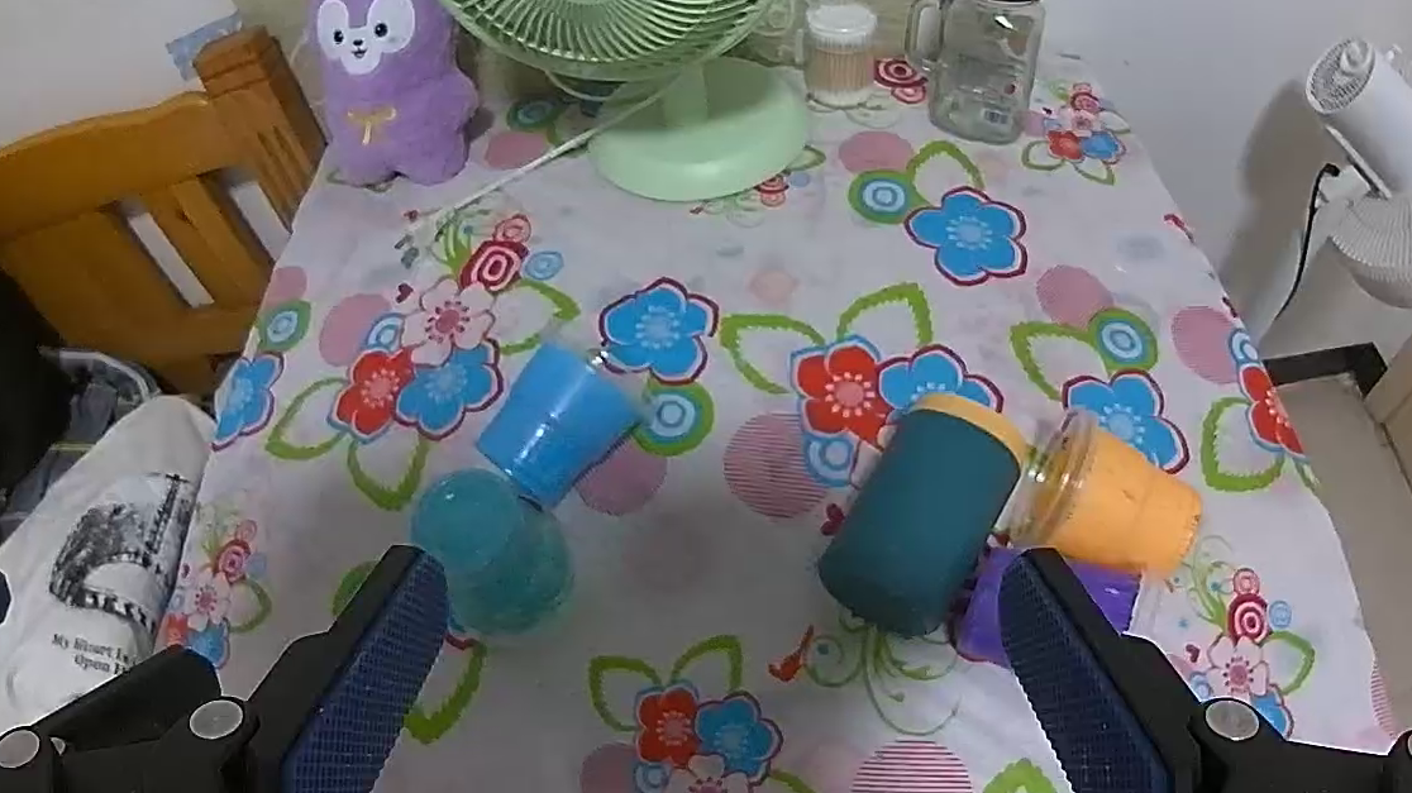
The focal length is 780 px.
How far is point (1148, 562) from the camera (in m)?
0.32
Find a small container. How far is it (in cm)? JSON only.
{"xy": [836, 27], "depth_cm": 56.3}
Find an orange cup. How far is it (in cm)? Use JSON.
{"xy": [1096, 500], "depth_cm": 31.9}
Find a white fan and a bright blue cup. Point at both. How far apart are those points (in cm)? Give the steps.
White fan: pixel (1370, 100), depth ≈ 49.7 cm
Bright blue cup: pixel (569, 409), depth ≈ 38.6 cm
Difference in the image plane ≈ 71.1 cm
Depth difference = 49.7 − 38.6 = 11.1 cm
Distance = √(difference in the image plane² + depth difference²) = √(71.1² + 11.1²) = 72.0 cm
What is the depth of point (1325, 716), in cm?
28.5
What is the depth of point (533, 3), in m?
0.40
